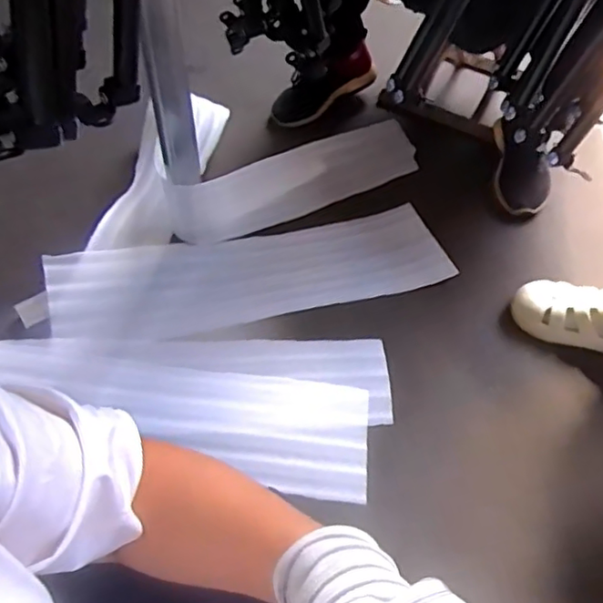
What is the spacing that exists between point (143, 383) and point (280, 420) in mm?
201

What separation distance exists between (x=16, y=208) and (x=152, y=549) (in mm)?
889

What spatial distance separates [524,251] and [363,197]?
307 millimetres

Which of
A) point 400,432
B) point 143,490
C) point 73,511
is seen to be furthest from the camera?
point 400,432

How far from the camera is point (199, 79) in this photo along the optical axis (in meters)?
1.387

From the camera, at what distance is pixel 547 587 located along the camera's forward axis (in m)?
0.777

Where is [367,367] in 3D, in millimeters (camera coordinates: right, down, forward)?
(101, 101, 918)

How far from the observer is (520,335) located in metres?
0.974

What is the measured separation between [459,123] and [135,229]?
26.99 inches

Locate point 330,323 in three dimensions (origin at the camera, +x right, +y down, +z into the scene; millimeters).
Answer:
(46, 36, 966)

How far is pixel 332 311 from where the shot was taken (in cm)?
98.3

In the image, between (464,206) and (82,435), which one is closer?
(82,435)

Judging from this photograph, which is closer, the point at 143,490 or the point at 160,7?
the point at 143,490

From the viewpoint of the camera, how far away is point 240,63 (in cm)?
137.0

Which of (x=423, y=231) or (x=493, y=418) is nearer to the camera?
(x=493, y=418)

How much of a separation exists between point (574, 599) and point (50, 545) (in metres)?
0.722

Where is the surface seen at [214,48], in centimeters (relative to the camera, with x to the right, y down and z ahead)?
(-19.5, -56.7, 134.5)

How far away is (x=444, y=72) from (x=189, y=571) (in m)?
1.283

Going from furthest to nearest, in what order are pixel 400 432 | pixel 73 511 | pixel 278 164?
pixel 278 164 > pixel 400 432 > pixel 73 511

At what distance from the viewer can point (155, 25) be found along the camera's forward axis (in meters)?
1.013

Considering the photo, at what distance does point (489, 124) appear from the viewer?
4.008ft

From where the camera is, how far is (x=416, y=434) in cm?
88.0

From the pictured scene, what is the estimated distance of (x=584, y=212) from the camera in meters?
1.151
